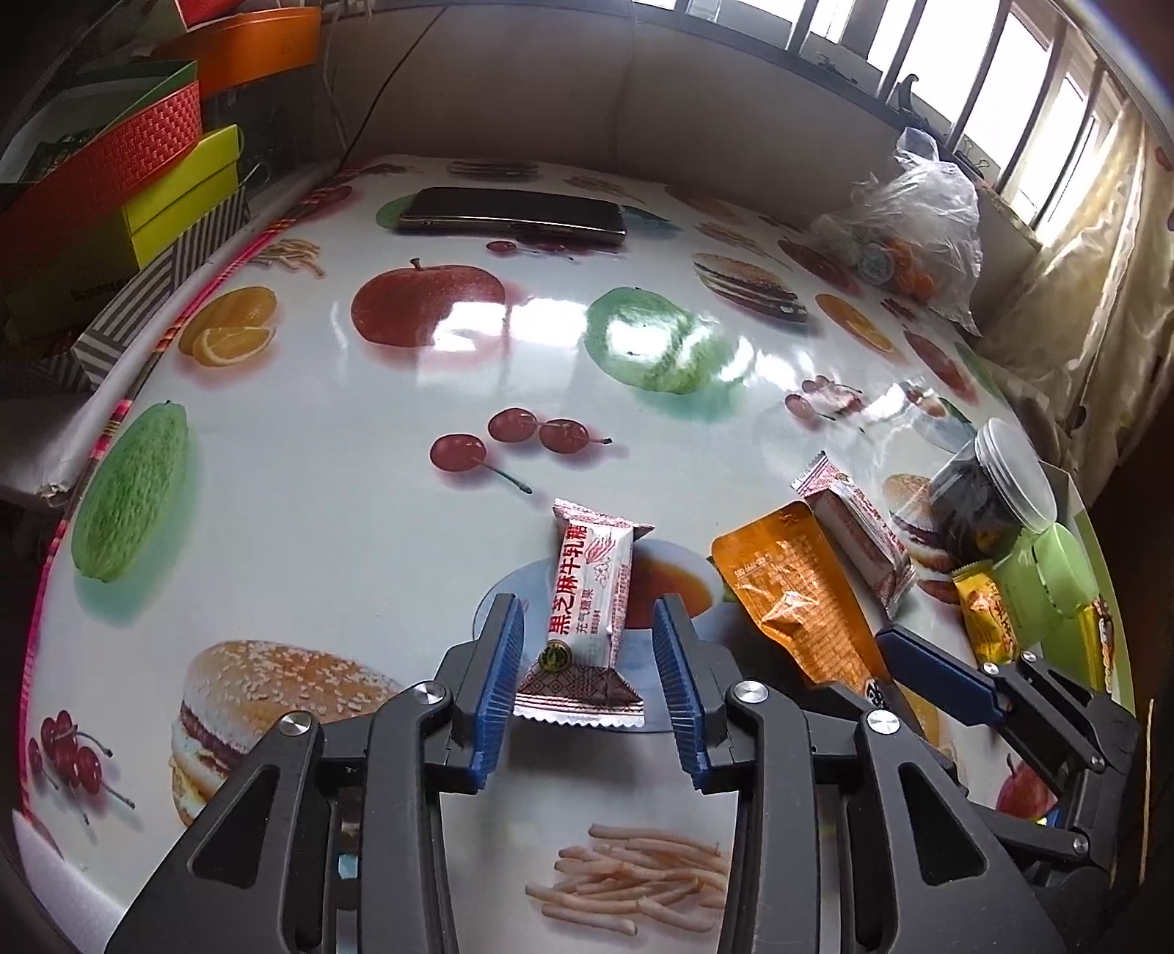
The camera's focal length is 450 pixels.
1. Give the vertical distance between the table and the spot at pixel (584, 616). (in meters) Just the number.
0.02
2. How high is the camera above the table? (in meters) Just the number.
0.13
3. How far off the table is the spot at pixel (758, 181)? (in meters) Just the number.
0.03
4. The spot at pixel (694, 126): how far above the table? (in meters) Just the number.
0.07
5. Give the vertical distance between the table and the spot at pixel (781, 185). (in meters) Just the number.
0.04
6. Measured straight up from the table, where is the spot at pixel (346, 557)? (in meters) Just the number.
0.00
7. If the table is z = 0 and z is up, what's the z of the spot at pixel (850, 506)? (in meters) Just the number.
0.02
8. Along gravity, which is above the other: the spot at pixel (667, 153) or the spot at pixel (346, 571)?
spot at pixel (667, 153)
